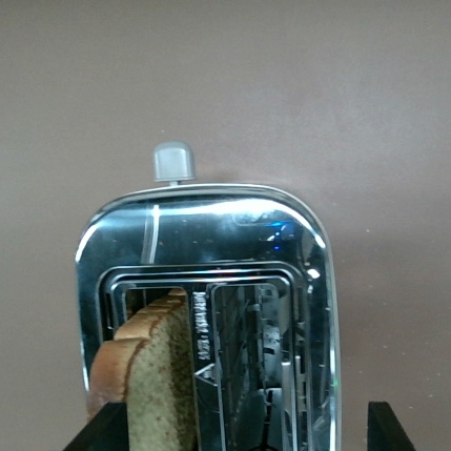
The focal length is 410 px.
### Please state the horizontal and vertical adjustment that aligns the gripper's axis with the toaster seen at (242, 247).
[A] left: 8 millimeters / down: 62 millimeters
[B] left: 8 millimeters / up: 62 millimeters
[B]

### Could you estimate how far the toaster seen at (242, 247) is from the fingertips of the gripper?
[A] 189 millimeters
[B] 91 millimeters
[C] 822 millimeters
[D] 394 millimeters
[B]

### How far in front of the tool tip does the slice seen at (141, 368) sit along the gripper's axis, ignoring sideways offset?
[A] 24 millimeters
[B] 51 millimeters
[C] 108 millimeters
[B]

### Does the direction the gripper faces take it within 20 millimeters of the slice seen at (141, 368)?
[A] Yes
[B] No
[B]

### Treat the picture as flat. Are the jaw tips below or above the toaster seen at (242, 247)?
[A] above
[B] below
[B]

